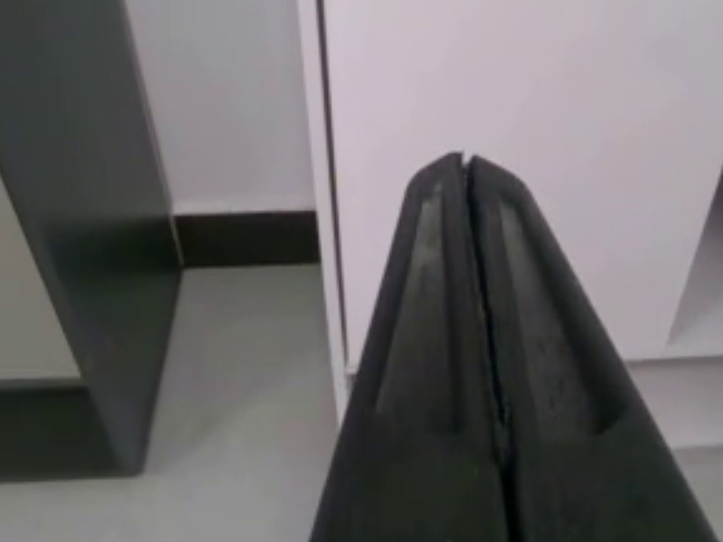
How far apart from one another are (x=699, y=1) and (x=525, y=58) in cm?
8.9

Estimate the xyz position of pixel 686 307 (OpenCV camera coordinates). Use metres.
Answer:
(0.244, 0.028, 0.621)

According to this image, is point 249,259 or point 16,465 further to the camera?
point 249,259

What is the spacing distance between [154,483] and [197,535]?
60mm

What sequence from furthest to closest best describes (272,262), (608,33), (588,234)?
(272,262)
(588,234)
(608,33)

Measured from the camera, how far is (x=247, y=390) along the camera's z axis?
74.6 centimetres

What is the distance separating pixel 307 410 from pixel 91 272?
24.0cm

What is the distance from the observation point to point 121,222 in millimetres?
644

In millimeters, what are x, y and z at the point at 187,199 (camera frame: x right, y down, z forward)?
(-169, -69, 808)

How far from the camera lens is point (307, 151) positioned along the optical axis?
30.29 inches

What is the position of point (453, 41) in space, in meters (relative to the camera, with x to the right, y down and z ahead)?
(0.045, -0.113, 0.404)

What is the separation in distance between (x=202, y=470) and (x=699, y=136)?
0.46 metres

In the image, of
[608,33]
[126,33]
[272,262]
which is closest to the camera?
[608,33]

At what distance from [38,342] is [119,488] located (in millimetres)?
180

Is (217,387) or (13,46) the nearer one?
(13,46)

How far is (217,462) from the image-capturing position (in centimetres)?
69.5

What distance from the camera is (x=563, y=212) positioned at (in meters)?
0.49

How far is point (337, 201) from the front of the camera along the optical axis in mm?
475

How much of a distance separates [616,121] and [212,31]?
37.3 cm

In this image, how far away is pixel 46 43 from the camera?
0.50 metres

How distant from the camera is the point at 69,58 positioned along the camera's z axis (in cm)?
53.5

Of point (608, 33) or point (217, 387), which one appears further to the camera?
point (217, 387)

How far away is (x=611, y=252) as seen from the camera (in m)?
0.52
